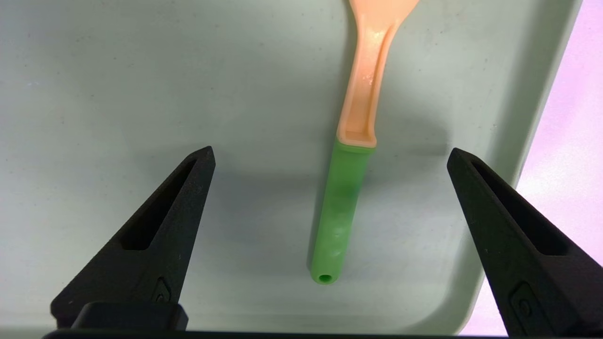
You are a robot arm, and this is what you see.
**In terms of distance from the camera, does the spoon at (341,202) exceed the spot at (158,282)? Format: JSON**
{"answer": true}

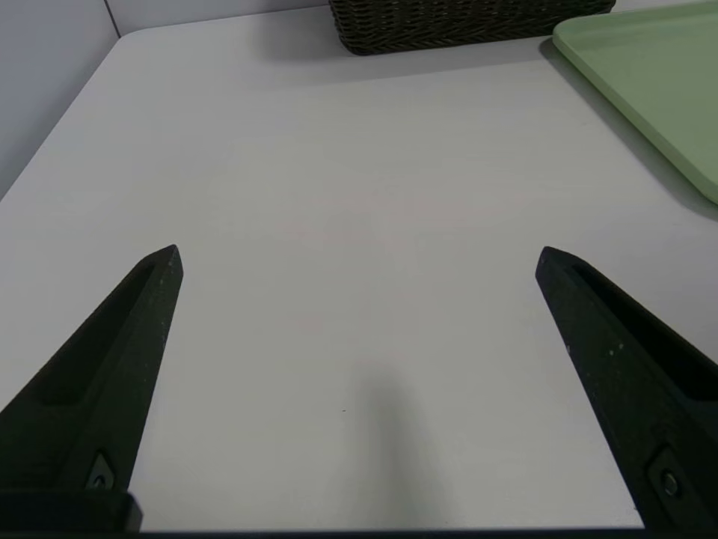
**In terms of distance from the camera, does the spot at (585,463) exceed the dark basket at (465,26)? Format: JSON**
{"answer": false}

